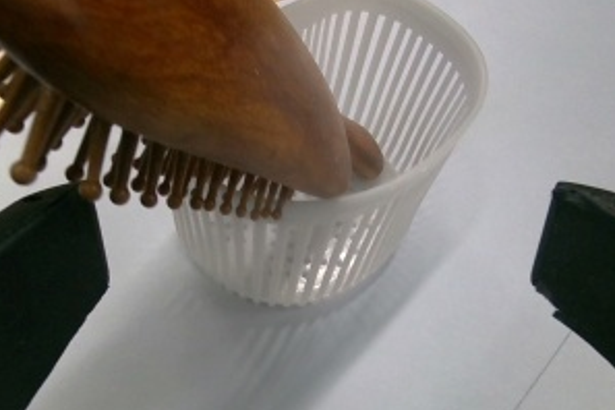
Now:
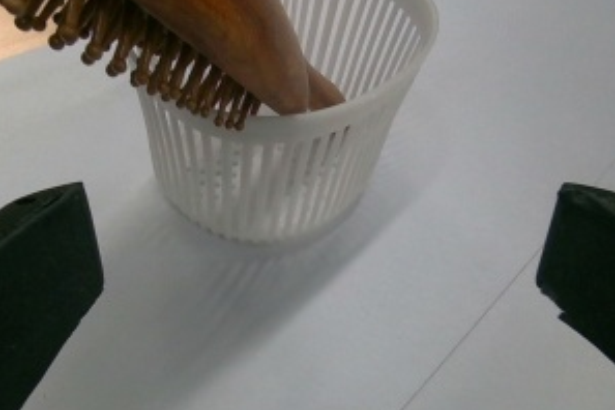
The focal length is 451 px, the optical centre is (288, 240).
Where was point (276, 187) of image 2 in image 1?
[311, 259]
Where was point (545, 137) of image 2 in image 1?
[589, 172]
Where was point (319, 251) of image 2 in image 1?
[354, 312]
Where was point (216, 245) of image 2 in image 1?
[243, 308]
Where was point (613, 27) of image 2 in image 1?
out of view
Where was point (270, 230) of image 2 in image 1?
[303, 295]
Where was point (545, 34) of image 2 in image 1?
[581, 56]
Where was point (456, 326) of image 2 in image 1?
[505, 395]
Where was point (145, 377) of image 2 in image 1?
out of view
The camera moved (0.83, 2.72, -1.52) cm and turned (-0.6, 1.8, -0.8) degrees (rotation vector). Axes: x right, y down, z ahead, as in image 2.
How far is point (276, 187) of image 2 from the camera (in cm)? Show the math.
Same point in image 1: (311, 259)
Lens distortion: small
Without the rotation = (311, 259) rotated by (0.6, -1.8, 0.8) degrees = (297, 254)
Shift in y = 254 − 187 = 67 px
Pixels from centre = 254 − 240 = 14 px
Depth = (focal length × move down − pixels from centre × move ahead) ÷ shift = (451 × 2.72 − 14 × (-1.52)) ÷ 67 = (1226.72 − (-21.28)) ÷ 67 = 1248 ÷ 67 = 18.6 cm
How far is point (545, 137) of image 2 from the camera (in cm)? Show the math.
Same point in image 1: (589, 172)
Lens distortion: small
Without the rotation = (589, 172) rotated by (0.6, -1.8, 0.8) degrees = (570, 173)
Shift in y = 173 − 137 = 36 px
Pixels from centre = 173 − 240 = -67 px
Depth = (focal length × move down − pixels from centre × move ahead) ÷ shift = (451 × 2.72 − (-67) × (-1.52)) ÷ 36 = (1226.72 − 101.84) ÷ 36 = 1124.88 ÷ 36 = 31.2 cm
